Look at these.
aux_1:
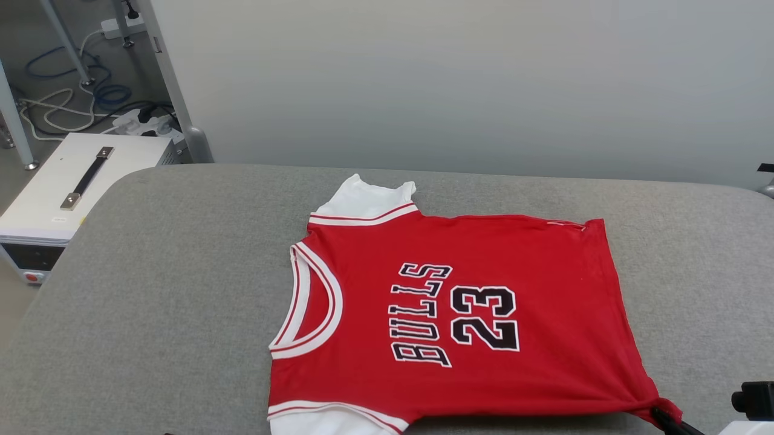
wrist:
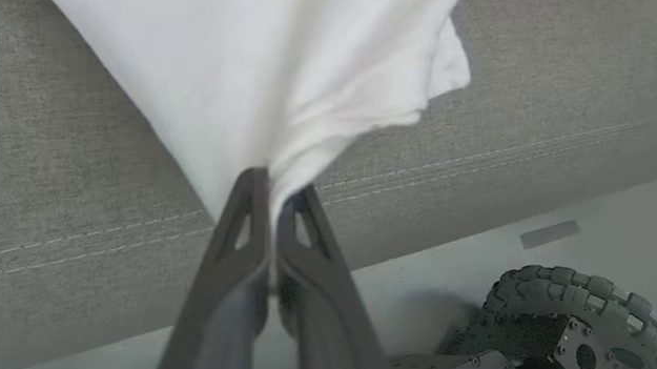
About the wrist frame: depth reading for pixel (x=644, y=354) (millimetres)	516
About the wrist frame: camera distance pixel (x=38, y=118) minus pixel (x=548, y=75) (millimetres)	-130
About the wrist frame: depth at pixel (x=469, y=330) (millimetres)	594
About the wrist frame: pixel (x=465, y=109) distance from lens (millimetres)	252
